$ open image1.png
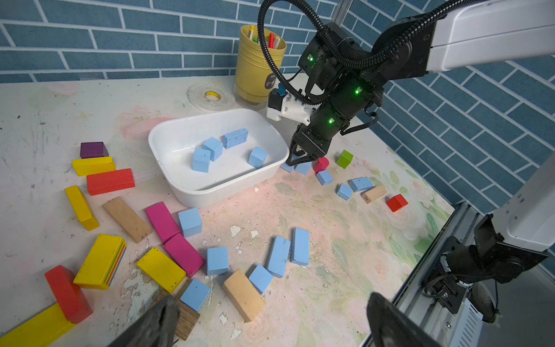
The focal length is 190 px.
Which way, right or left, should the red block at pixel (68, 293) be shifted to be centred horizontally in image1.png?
Right.

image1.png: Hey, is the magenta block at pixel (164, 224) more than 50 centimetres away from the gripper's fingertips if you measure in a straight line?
No.

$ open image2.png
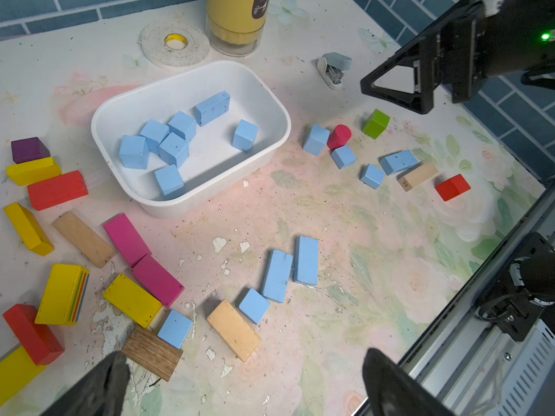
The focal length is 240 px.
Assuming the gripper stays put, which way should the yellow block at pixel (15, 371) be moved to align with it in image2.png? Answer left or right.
Right.

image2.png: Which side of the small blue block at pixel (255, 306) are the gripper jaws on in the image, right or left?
Left.

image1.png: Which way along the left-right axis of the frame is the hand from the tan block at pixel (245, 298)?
Right.

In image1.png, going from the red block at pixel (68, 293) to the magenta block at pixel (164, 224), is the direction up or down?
Up.

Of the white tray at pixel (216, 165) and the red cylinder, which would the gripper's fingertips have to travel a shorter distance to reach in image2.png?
The white tray.

